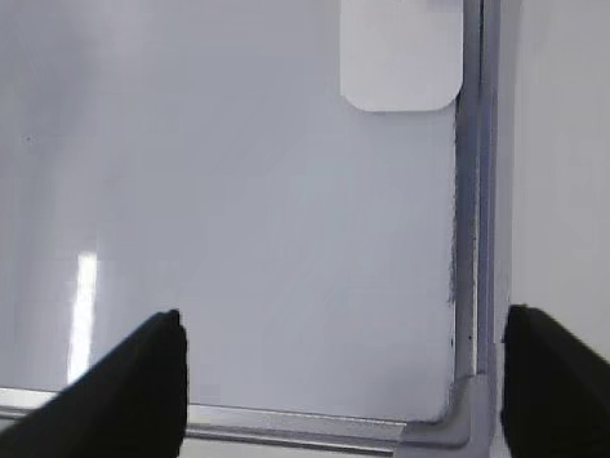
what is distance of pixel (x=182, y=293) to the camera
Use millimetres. Roughly 370 mm.
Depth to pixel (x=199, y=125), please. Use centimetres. Roughly 36.9 cm.
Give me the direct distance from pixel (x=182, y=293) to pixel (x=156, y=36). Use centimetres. Roughly 15.0 cm.
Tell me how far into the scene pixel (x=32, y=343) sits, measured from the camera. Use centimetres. Roughly 39.2 cm.
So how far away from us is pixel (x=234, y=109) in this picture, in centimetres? Roughly 36.4 cm.
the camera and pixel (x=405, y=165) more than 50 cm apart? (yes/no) No.
